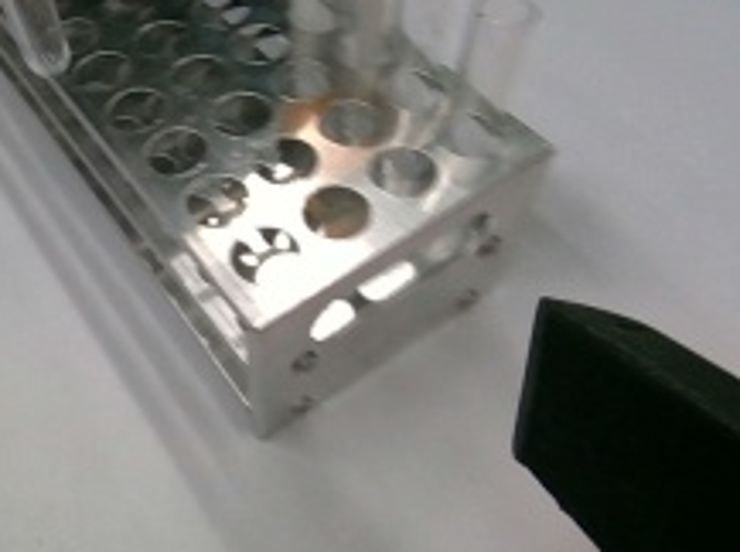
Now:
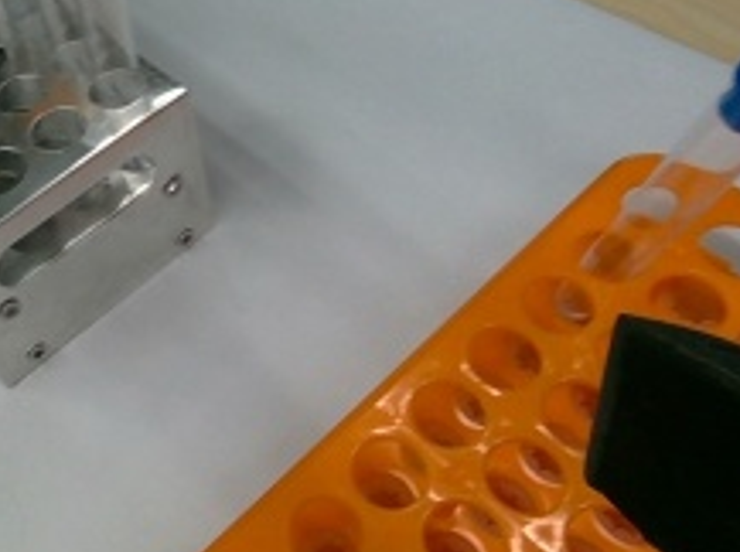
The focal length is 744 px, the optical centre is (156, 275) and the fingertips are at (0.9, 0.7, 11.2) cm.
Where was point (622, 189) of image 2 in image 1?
out of view
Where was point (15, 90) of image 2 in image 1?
[342, 117]
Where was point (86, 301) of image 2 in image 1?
[363, 358]
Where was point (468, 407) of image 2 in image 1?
out of view
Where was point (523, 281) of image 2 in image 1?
out of view
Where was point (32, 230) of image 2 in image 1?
[367, 281]
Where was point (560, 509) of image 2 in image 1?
out of view
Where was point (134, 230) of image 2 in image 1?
[436, 288]
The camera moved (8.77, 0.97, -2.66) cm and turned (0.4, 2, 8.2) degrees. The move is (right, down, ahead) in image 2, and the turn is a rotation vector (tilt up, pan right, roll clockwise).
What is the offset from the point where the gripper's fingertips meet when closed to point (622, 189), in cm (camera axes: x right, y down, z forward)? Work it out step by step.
Match in image 1: out of view, so can't triangulate
Depth ≈ 21.7 cm
Right of the camera = (x - centre x) * depth / focal length = (622 - 156) * 21.7 / 744 = 13.6 cm
Down from the camera = (y - centre y) * depth / focal length = (189 - 275) * 21.7 / 744 = -2.5 cm
Offset = (right, down, depth) - fingertips = (13.6, -2.5, 21.7) - (0.9, 0.7, 11.2) = (12.7, -3.2, 10.5) cm
Would the fingertips close on that exact spot? no
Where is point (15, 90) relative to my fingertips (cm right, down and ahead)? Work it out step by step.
Match in image 1: (342, 117)
Lens distortion: small
Corrected for the turn = (342, 117) rotated by (-0.4, -2, -8.2) degrees = (291, 101)
Parallax in x = 291 - 15 = 276 px
Pixels from centre = 291 - 156 = 135 px
Depth = (focal length * move right - pixels from centre * move ahead) / parallax = (744 * 8.77 - 135 * (-2.66)) / 276 = (6524.88 - (-359.1)) / 276 = 6883.98 / 276 = 24.9 cm
Right of the camera = (x - centre x) * depth / focal length = (15 - 156) * 24.9 / 744 = -4.7 cm
Down from the camera = (y - centre y) * depth / focal length = (90 - 275) * 24.9 / 744 = -6.2 cm
Offset = (right, down, depth) - fingertips = (-4.7, -6.2, 24.9) - (0.9, 0.7, 11.2) = (-5.6, -6.9, 13.7) cm
Would the fingertips close on that exact spot? no
